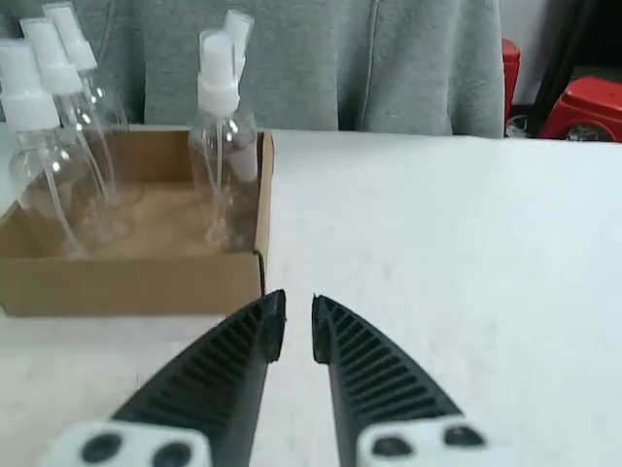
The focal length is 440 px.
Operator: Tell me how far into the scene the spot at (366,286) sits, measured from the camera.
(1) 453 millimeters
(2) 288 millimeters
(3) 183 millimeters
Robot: 2
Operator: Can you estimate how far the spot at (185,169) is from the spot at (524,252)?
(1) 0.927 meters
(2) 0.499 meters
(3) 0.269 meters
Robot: 3
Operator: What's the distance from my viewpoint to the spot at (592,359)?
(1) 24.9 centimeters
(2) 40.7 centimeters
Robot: 1
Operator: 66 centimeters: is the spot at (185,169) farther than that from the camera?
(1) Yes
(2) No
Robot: 2
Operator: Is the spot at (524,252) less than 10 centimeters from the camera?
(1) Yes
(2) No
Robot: 2
